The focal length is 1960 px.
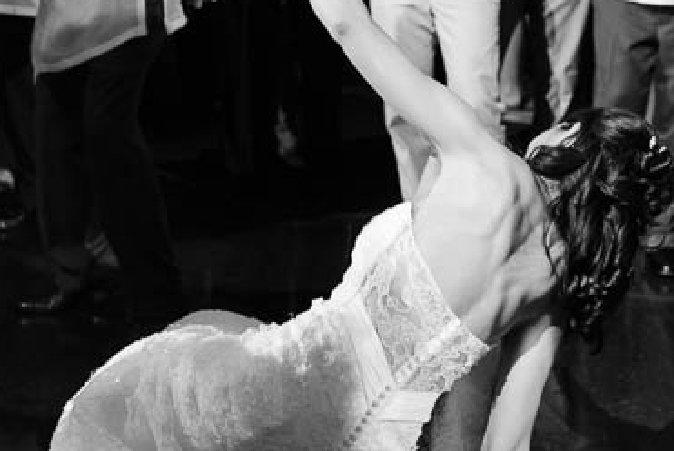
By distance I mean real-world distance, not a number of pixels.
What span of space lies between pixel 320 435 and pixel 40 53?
213 cm

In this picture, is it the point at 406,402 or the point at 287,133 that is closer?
the point at 406,402

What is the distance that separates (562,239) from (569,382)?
1.59 m

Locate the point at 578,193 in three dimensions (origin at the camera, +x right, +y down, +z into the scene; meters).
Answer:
(0.42, -0.06, 3.43)

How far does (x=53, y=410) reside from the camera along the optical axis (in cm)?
463

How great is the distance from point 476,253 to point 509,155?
0.59 feet

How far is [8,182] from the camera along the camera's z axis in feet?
22.3

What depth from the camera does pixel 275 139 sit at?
7177 millimetres

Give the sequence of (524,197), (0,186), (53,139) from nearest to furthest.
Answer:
(524,197) < (53,139) < (0,186)

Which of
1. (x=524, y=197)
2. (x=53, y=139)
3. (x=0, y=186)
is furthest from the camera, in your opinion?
(x=0, y=186)

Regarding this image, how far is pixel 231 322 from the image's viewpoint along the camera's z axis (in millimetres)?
3792

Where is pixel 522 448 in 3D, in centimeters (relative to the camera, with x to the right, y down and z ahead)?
(32, 39, 344)

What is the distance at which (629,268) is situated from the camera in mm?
3473

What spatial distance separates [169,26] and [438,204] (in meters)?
2.09

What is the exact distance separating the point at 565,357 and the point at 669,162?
1.73 metres

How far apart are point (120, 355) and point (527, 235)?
0.83 metres

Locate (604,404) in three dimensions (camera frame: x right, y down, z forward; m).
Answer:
(0.65, 0.43, 4.79)

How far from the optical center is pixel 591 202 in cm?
342

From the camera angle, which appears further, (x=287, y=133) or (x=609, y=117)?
(x=287, y=133)

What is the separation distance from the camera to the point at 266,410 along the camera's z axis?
3.40m

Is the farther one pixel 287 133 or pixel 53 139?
pixel 287 133

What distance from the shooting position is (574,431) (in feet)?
15.1

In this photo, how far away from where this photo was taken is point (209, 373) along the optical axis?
136 inches
